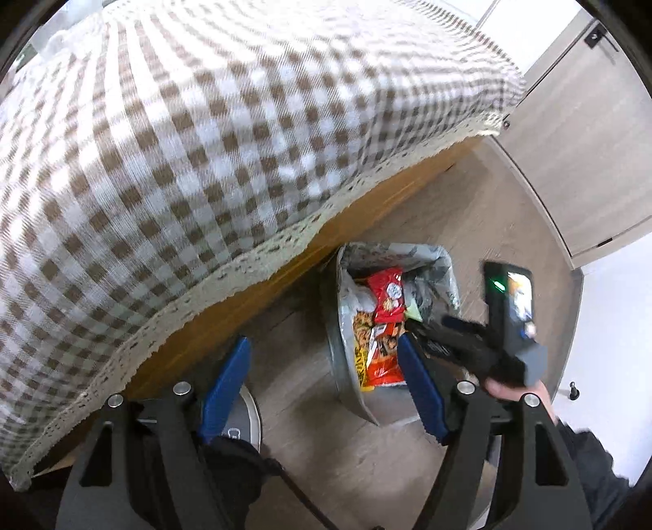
### Compute the depth difference, the spot at [379, 230] minus the spot at [448, 386].
Relative to the spot at [448, 386], the spot at [379, 230] is further back by 53.9 cm.

### What's the depth of the spot at [323, 203] in this frame?
Measured from the camera, the spot at [323, 203] is 13.5 cm away.

### What distance is the spot at [429, 210] from the camera at?
In this image, the depth of the spot at [429, 210] is roughly 68.2 cm.

### Of the two, the spot at [318, 472] and the spot at [152, 293], which is closest to the camera?
In this photo, of the spot at [318, 472] and the spot at [152, 293], the one closer to the camera is the spot at [152, 293].

### What's the length of the vector from the spot at [448, 386] to the spot at [414, 217]?
The spot at [448, 386] and the spot at [414, 217] are 64.8 cm apart.

